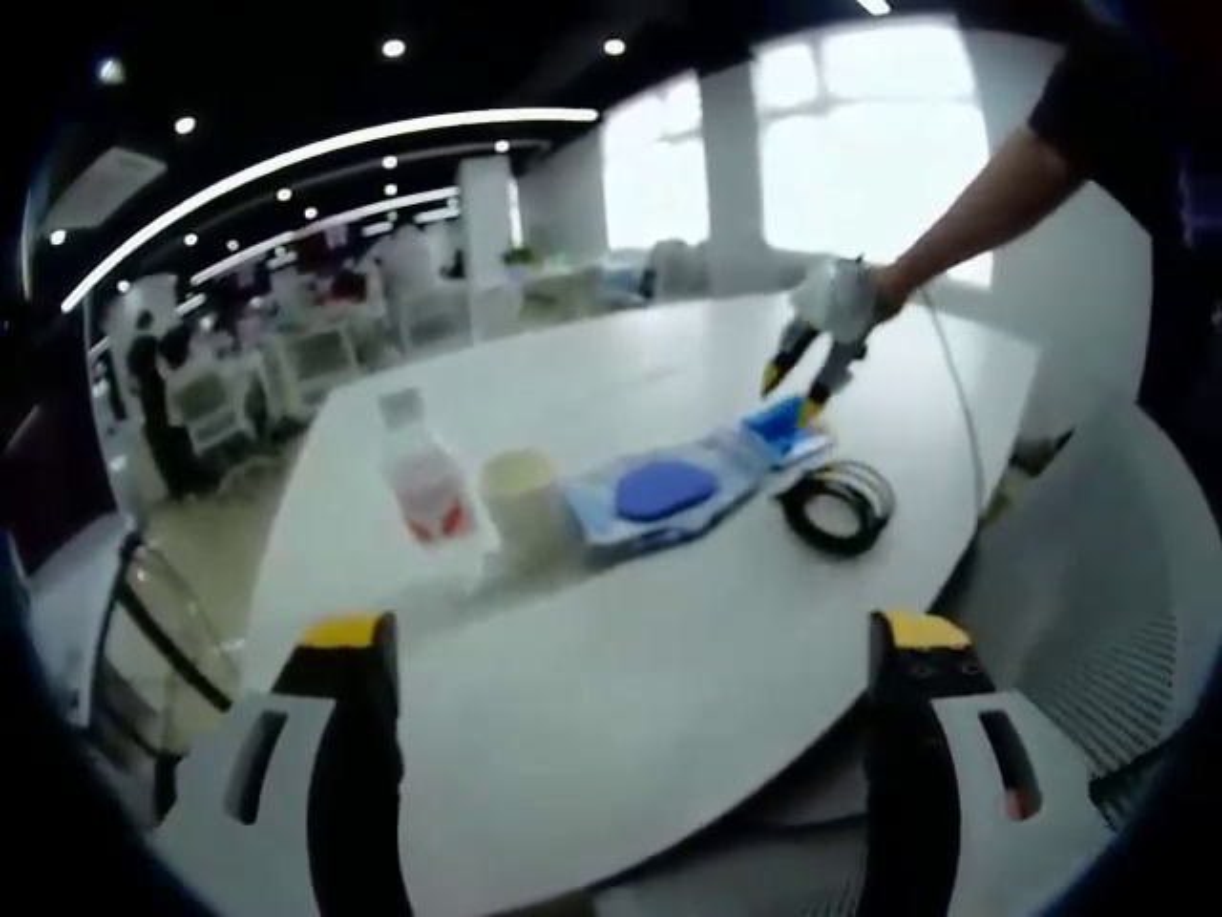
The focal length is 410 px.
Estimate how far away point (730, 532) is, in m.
0.359
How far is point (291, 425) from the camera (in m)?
2.594
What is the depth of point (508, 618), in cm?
28.7
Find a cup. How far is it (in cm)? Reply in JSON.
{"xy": [527, 511], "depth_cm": 30.5}
